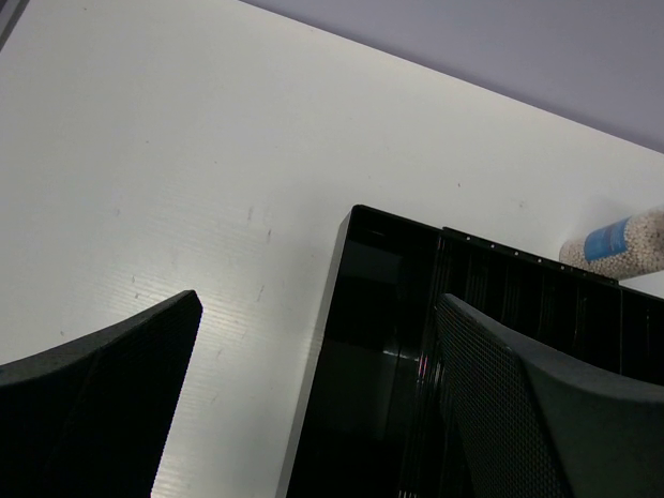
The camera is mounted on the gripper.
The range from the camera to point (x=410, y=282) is 43.0 centimetres.
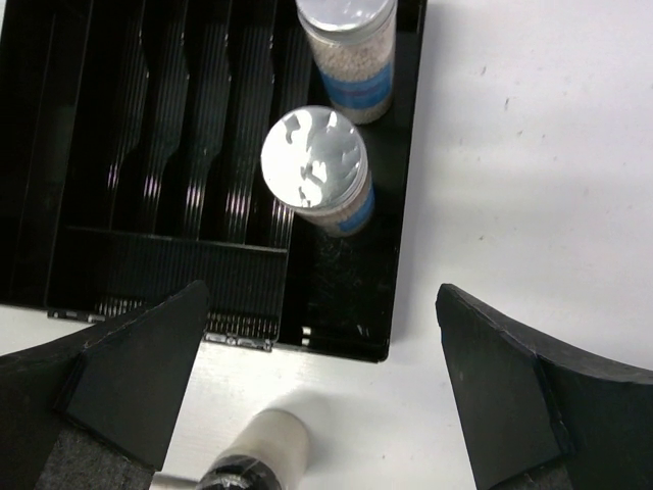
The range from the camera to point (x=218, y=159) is 37.0 centimetres.
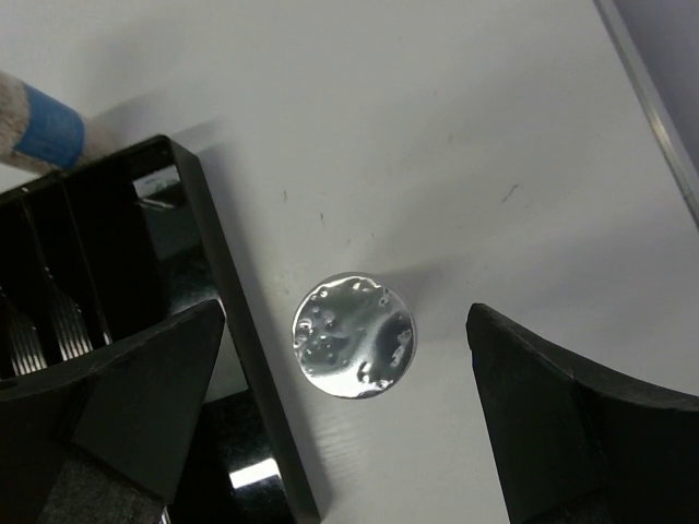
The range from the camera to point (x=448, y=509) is 33.0 centimetres.
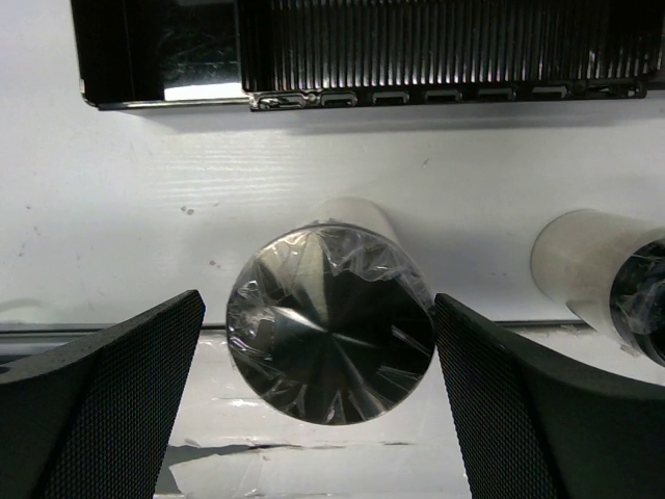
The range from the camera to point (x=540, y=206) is 26.5 centimetres.
